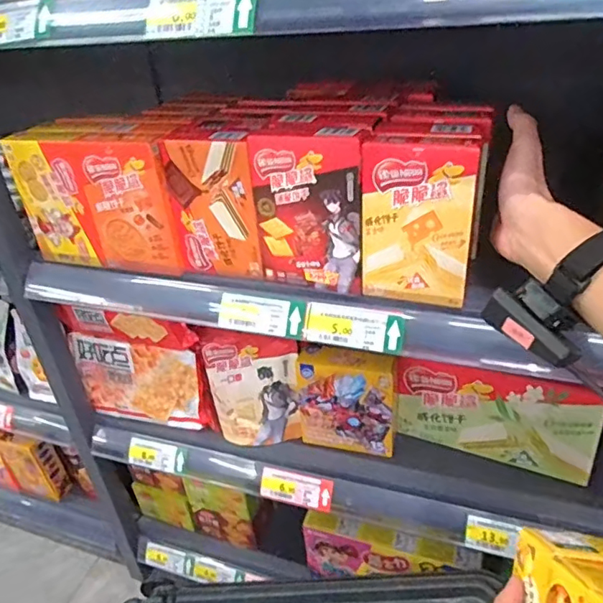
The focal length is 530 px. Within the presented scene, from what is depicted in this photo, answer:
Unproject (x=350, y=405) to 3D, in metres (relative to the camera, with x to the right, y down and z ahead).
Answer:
(0.062, 0.131, 0.669)

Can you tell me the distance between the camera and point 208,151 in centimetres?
51.0

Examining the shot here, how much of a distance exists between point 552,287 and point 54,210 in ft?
1.697

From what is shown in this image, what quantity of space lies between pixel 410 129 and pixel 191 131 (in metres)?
0.216

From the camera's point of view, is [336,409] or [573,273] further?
[336,409]

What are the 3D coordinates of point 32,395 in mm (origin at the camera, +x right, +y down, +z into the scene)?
(-439, 154, 874)

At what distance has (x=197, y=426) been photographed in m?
0.771

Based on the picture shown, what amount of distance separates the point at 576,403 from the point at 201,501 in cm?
59.8

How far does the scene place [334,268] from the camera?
520mm

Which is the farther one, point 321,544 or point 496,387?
point 321,544

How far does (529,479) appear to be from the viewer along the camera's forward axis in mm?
659

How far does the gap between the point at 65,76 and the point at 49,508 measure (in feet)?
2.743

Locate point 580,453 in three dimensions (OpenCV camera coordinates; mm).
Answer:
(319, 174, 611)

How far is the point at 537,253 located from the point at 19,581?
44.80 inches

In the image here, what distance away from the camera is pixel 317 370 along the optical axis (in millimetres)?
658

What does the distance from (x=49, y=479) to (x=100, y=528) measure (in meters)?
0.147

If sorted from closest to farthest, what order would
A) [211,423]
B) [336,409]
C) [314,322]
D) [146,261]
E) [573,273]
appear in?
[573,273] → [314,322] → [146,261] → [336,409] → [211,423]

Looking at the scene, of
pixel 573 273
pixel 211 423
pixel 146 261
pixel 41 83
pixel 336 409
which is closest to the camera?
pixel 573 273

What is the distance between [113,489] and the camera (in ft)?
3.151

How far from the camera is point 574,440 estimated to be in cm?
60.7

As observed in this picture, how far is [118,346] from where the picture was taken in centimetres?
74.8

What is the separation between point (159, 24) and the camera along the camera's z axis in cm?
42.1

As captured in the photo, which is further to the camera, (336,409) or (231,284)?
(336,409)
